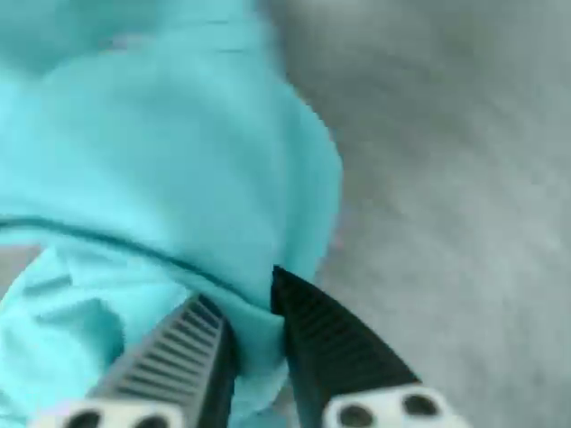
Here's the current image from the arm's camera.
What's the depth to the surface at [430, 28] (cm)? Estimated at 14.6 centimetres.
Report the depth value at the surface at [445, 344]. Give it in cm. I'd say 21.2 centimetres.
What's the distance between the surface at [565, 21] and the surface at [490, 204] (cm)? My estimate is 7.2 centimetres.
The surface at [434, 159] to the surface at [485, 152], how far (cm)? They're about 2.0 centimetres apart.
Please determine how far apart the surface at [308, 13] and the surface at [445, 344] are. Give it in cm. I get 17.0 centimetres.
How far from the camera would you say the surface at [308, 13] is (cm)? 14.6 centimetres.
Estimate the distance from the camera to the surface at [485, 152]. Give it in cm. It's about 16.5 centimetres away.
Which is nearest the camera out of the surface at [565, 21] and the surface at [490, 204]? The surface at [565, 21] is closer to the camera.
